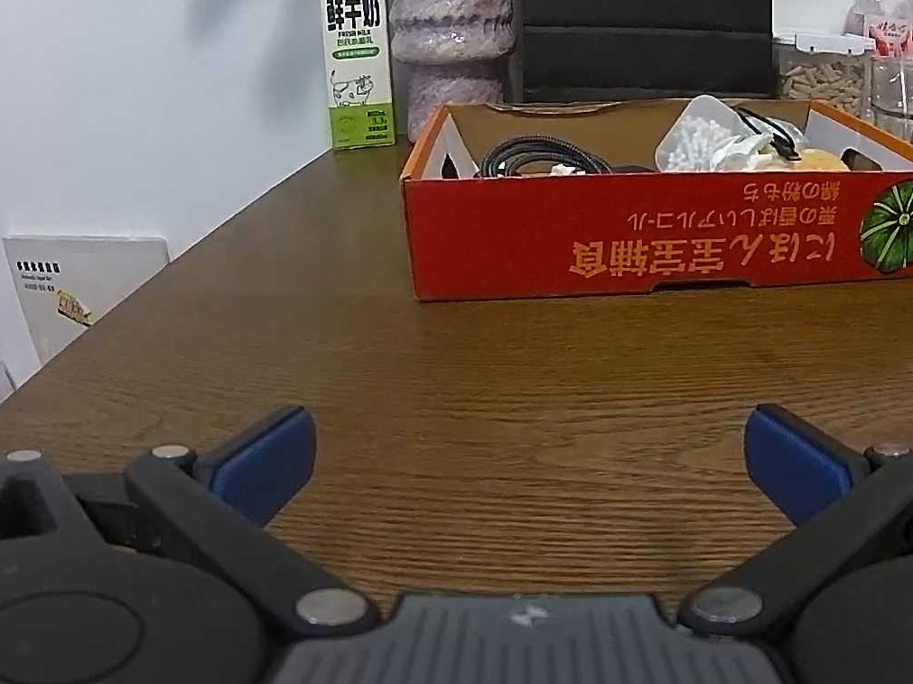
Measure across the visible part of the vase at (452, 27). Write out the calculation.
True size ≈ 12.8 cm
Edges: (391, 33), (512, 23)
Size in the image = √((512 - 391)² + (33 - 23)²) = 121 px
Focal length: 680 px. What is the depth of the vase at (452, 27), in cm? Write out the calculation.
Distance from the camera = focal length × true size / size in the image = 680 × 12.8 / 121 = 71.9 cm
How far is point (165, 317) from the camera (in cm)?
36.2
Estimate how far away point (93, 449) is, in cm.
24.2
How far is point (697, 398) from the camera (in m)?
0.280
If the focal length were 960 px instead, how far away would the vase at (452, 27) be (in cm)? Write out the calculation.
Distance from the camera = focal length × true size / size in the image = 960 × 12.8 / 121 = 101.6 cm
